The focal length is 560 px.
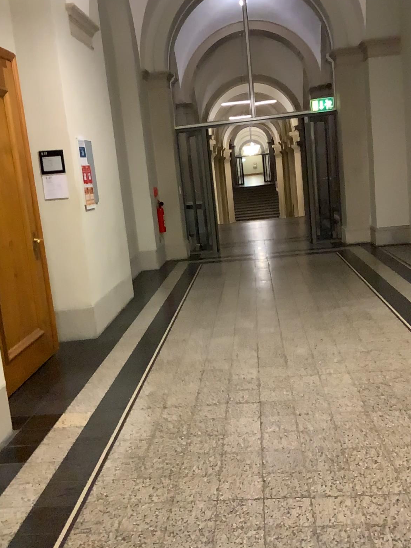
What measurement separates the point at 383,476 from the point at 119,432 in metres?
1.45

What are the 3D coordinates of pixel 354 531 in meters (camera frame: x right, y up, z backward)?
(0.57, -0.99, -2.20)

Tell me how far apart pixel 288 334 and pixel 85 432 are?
2044 millimetres

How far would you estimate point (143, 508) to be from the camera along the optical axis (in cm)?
247

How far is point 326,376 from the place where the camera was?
3.74 meters

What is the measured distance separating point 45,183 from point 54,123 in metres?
0.55

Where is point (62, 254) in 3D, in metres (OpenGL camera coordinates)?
(-1.27, 0.17, -4.96)

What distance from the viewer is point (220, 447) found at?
294cm

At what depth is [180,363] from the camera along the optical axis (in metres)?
4.27

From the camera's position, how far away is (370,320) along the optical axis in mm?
4842

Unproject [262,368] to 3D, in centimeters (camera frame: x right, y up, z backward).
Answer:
(40, -67, -400)

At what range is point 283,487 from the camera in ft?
8.32

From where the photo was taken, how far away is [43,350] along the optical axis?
450 cm

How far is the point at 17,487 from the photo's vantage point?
8.93 ft

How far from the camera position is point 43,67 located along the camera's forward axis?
4.90 metres
